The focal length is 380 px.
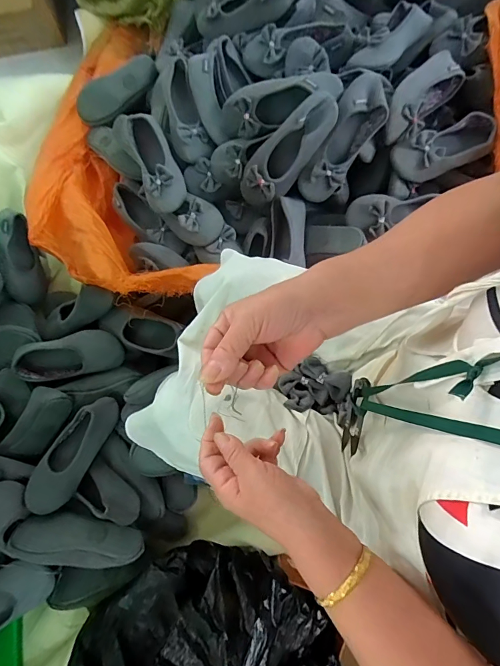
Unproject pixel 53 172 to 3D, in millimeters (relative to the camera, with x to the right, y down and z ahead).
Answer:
(-518, -423, 989)

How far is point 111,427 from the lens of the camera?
0.782 m

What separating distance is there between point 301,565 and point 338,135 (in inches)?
28.96

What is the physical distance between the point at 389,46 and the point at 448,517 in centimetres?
94.3

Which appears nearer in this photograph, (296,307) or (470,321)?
(470,321)

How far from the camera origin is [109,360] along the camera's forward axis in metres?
0.815

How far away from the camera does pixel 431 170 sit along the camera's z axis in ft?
2.544

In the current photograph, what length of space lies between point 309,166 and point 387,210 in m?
0.183

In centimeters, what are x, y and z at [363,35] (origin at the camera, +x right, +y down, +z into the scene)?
(24.8, -64.9, 81.8)

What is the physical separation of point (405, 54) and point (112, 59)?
927 mm

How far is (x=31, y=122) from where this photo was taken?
1.157 meters

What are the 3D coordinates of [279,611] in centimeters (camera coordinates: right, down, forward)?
(4.7, 44.3, 59.7)

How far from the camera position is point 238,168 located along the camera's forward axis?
0.807 meters

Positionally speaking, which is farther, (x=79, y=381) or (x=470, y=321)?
(x=79, y=381)

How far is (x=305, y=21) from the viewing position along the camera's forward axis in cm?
85.3

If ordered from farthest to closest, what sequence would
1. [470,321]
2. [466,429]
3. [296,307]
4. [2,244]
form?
[2,244] → [296,307] → [470,321] → [466,429]

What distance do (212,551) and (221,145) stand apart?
0.815 metres

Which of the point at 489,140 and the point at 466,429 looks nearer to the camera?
the point at 466,429

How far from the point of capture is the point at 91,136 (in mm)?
1063

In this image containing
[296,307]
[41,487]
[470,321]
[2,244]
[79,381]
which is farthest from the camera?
[2,244]

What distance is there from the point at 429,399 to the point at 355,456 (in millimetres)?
156

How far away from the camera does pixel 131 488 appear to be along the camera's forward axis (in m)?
0.745

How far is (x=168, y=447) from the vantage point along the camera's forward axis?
50.1 cm
